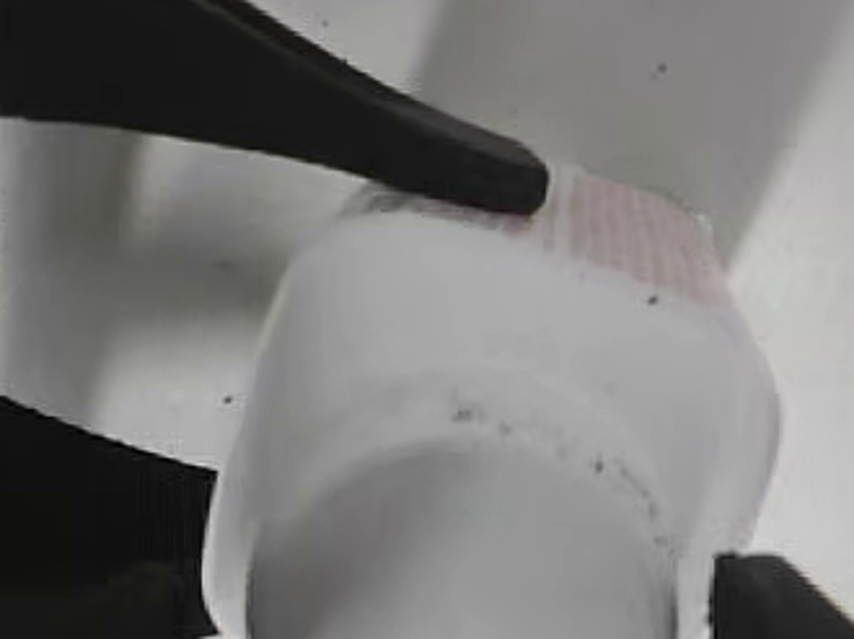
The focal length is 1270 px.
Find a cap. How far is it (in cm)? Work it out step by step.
Position in the image: (459, 624)
Opposite edges: (249, 628), (674, 628)
Apparent size = 674 - 249 = 425 px
Actual size ~ 3.8 cm
Distance from the camera = focal length * actual size / apparent size = 1270 * 3.8 / 425 = 11.4 cm
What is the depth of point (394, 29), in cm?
20.7
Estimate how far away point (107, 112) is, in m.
0.138
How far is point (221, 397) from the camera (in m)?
0.233
